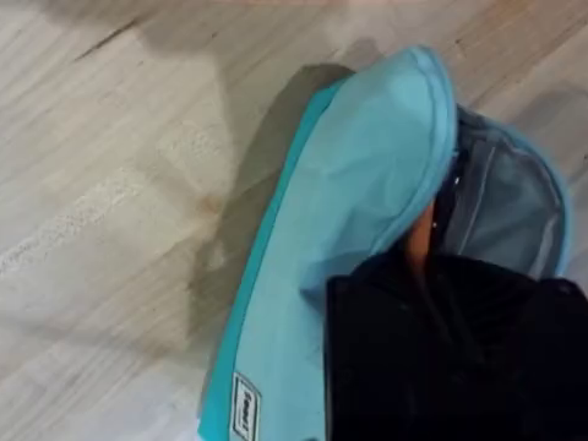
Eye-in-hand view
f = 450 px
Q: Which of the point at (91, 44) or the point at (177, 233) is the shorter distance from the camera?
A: the point at (91, 44)
